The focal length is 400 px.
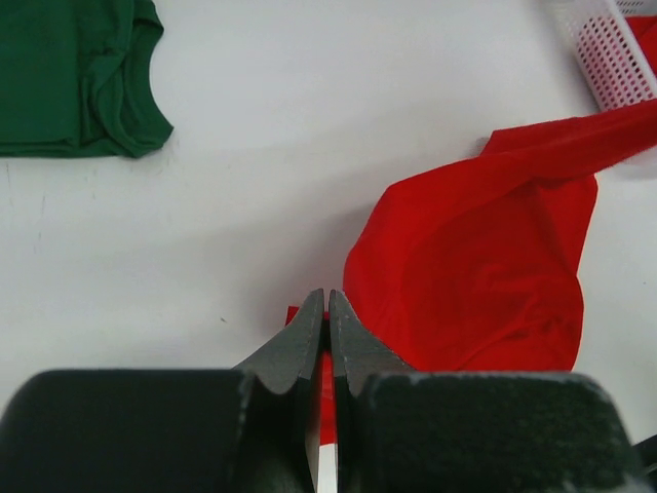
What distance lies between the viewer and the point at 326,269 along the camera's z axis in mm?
455

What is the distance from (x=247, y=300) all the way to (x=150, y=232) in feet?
0.405

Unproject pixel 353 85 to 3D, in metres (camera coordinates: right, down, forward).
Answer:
(0.030, -0.224, 0.537)

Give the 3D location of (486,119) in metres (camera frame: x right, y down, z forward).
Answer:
(0.225, -0.194, 0.582)

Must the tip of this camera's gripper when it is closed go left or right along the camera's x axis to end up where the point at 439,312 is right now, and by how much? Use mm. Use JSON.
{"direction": "right", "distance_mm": 124}

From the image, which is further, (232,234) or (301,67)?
(301,67)

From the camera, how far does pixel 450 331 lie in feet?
1.484

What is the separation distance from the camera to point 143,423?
3.1 centimetres

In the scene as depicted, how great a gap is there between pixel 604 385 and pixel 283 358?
0.575 meters

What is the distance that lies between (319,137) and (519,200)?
0.878 feet

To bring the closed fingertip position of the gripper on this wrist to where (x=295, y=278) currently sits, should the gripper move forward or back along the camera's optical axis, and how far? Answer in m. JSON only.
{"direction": "forward", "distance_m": 0.293}

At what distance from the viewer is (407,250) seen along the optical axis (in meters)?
0.395

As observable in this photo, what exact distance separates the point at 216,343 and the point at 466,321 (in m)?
0.278

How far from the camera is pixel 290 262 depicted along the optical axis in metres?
0.446

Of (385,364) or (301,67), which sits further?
(301,67)

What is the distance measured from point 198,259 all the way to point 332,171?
0.622 ft

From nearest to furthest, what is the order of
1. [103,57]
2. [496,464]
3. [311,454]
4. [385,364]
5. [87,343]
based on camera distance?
1. [496,464]
2. [311,454]
3. [385,364]
4. [87,343]
5. [103,57]

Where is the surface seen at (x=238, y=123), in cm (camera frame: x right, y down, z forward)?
(-11.0, -15.4, 47.8)

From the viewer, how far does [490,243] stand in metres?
0.490

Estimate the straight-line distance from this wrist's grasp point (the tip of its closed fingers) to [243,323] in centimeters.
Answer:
28.6

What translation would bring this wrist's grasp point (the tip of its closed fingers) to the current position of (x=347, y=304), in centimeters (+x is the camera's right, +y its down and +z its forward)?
(0.7, -0.1, -2.2)

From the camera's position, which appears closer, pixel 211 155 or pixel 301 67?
pixel 211 155

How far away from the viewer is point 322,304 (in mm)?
130

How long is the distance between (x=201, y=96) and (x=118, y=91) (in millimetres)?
90

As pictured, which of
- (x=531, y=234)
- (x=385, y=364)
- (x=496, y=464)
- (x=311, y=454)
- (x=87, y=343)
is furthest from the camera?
(x=531, y=234)

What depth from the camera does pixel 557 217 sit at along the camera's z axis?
545 millimetres

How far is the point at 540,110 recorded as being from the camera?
61.6 centimetres
